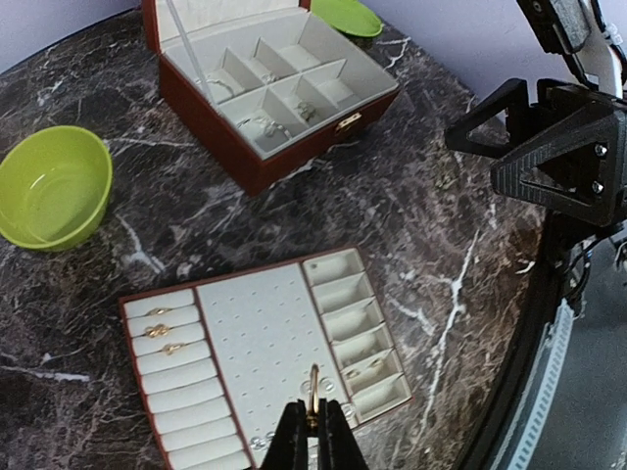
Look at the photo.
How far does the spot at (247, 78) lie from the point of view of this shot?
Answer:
13.8 inches
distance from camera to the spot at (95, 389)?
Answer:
8.3 inches
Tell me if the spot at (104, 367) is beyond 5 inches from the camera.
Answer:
yes
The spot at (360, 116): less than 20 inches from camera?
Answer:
yes
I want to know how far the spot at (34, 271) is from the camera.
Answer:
8.8 inches
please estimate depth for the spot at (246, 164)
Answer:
11.3 inches
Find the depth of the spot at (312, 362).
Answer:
10.0 inches
